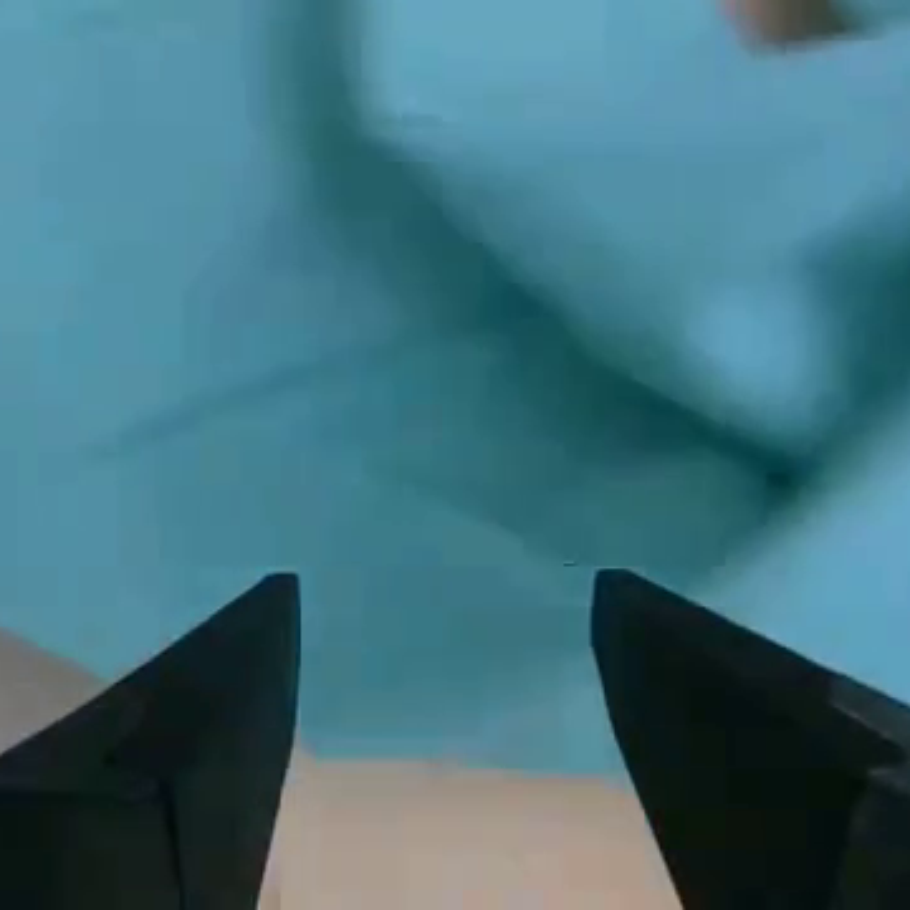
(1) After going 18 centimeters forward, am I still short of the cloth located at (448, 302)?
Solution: no
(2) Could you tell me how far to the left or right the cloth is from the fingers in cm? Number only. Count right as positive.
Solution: 0.9
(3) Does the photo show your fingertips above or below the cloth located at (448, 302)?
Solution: below
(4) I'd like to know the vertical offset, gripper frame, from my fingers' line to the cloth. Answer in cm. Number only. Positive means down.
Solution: -2.2
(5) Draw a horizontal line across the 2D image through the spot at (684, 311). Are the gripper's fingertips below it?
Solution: yes
